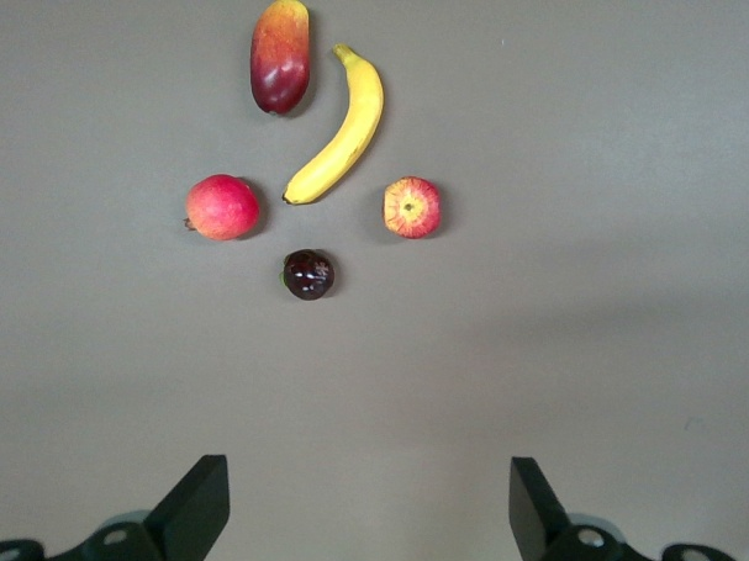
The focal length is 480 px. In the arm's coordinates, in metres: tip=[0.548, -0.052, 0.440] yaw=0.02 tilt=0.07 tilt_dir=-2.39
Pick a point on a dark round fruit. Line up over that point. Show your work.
Dark round fruit: at (309, 274)
Spot straight below the gripper: (409, 302)
Error right in the picture ≈ -0.114 m
Error up in the picture ≈ 0.042 m
Picture right, in the arm's axes = (cos(yaw), sin(yaw)) = (cos(0.02), sin(0.02)) = (1.000, 0.020)
Picture up, in the arm's axes = (-sin(yaw), cos(yaw)) = (-0.020, 1.000)
Move = error right × picture right + error up × picture up = -0.114 × (1.000, 0.020) + 0.042 × (-0.020, 1.000) = (-0.115, 0.040) m
Target = tip + move = (0.548, -0.052) + (-0.115, 0.040) = (0.433, -0.012) m
Length of the move = √((-0.115)² + 0.040²) = 0.122 m
Lined up to begin with (within 0.02 m)? 0.122 ≥ 0.02, so no
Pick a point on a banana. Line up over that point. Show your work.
Banana: at (316, 178)
Spot straight below the gripper: (409, 302)
Error right in the picture ≈ -0.103 m
Error up in the picture ≈ 0.152 m
Picture right, in the arm's axes = (cos(yaw), sin(yaw)) = (cos(0.02), sin(0.02)) = (1.000, 0.020)
Picture up, in the arm's axes = (-sin(yaw), cos(yaw)) = (-0.020, 1.000)
Move = error right × picture right + error up × picture up = -0.103 × (1.000, 0.020) + 0.152 × (-0.020, 1.000) = (-0.106, 0.150) m
Target = tip + move = (0.548, -0.052) + (-0.106, 0.150) = (0.442, 0.098) m
Length of the move = √((-0.106)² + 0.150²) = 0.184 m
Lined up to begin with (within 0.02 m)? 0.184 ≥ 0.02, so no
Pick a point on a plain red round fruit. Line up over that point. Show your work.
Plain red round fruit: at (223, 210)
Spot straight below the gripper: (409, 302)
Error right in the picture ≈ -0.203 m
Error up in the picture ≈ 0.117 m
Picture right, in the arm's axes = (cos(yaw), sin(yaw)) = (cos(0.02), sin(0.02)) = (1.000, 0.020)
Picture up, in the arm's axes = (-sin(yaw), cos(yaw)) = (-0.020, 1.000)
Move = error right × picture right + error up × picture up = -0.203 × (1.000, 0.020) + 0.117 × (-0.020, 1.000) = (-0.205, 0.113) m
Target = tip + move = (0.548, -0.052) + (-0.205, 0.113) = (0.343, 0.061) m
Length of the move = √((-0.205)² + 0.113²) = 0.234 m
Lined up to begin with (within 0.02 m)? 0.234 ≥ 0.02, so no
